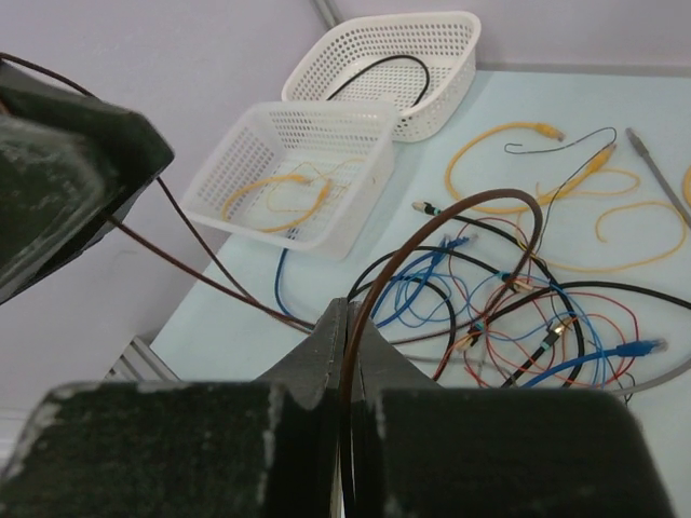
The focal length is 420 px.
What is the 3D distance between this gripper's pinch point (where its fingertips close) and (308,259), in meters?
0.534

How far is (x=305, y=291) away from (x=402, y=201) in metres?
0.204

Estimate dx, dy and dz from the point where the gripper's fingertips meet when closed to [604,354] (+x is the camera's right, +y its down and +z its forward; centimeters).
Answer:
(24.6, 7.3, 25.3)

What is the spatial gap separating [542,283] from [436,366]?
157 mm

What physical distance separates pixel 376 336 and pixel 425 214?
0.529 m

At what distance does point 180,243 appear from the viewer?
2.582 feet

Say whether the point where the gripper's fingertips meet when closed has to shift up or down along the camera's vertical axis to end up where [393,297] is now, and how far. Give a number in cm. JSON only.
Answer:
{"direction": "down", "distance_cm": 3.1}

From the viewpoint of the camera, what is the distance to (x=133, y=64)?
25.09 inches

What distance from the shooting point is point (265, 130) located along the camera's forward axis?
80.9cm

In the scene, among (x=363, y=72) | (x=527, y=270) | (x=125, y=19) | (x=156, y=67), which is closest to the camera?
(x=527, y=270)

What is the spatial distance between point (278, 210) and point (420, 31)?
41.0cm

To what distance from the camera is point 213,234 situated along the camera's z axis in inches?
32.12

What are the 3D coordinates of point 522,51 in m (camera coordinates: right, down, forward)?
(0.281, -0.343, 0.683)

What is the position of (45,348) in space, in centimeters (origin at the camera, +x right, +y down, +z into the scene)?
(-49.1, 14.0, 67.3)

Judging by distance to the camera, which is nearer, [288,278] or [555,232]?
[555,232]

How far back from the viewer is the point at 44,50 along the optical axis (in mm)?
556

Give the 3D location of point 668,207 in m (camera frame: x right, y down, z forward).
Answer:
(0.358, -0.061, 0.469)

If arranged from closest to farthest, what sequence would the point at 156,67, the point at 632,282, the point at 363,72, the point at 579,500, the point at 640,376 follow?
the point at 579,500 < the point at 640,376 < the point at 632,282 < the point at 156,67 < the point at 363,72

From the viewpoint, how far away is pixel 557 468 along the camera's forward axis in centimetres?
3.0

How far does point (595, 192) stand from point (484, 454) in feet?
1.896

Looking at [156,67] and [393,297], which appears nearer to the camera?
[393,297]

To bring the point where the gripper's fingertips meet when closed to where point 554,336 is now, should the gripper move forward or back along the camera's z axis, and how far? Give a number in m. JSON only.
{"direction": "forward", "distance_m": 0.297}

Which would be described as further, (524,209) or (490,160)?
(490,160)

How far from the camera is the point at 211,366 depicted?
2.165 feet

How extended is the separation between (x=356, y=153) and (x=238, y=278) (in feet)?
0.982

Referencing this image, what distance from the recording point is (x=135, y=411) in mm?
33

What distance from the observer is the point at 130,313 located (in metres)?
0.758
